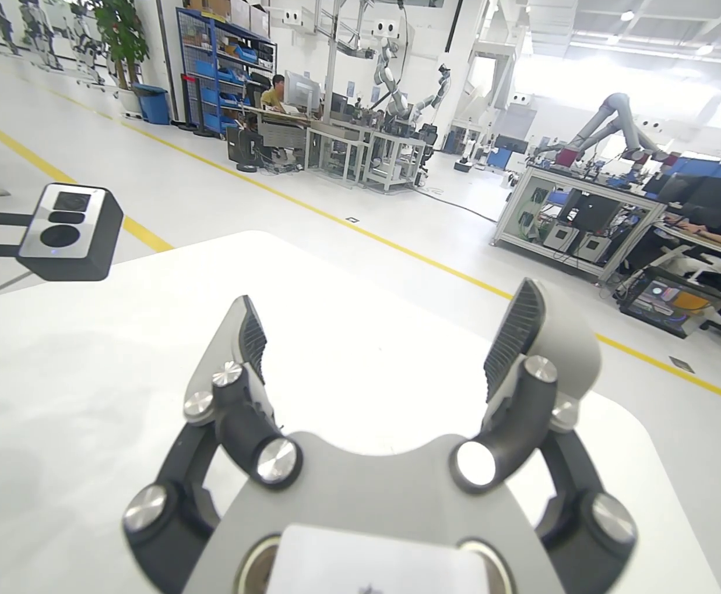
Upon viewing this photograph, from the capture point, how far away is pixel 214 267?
1.989ft

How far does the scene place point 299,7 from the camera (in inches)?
186.67

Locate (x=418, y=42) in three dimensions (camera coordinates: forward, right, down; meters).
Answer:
(4.732, 1.156, -5.080)

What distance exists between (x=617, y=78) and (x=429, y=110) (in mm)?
3615

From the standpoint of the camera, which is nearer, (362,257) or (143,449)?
(143,449)

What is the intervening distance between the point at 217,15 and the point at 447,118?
4.225 metres

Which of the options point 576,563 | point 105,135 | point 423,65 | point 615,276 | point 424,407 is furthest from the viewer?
point 423,65

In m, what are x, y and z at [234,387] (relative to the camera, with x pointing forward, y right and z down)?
(0.084, -0.038, 0.027)

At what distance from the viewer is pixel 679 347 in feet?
6.300

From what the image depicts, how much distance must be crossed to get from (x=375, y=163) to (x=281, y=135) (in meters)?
1.432

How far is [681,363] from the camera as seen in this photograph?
1.754 meters

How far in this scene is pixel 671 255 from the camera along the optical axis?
6.717 ft

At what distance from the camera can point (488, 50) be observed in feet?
15.050

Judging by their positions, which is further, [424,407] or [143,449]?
[424,407]

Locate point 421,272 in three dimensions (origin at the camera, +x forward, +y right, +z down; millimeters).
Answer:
(2210, 537, -222)

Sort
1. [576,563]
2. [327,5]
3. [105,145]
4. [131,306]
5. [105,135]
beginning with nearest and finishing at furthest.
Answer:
[576,563]
[131,306]
[105,145]
[105,135]
[327,5]

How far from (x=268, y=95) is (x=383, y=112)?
5.339 feet

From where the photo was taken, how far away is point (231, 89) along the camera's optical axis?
4114mm

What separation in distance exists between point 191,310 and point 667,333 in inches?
131.19

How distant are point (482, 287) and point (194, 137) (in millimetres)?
5000

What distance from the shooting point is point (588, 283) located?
259.1cm

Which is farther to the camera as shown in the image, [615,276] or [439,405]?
[615,276]

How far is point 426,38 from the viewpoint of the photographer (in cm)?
466.4
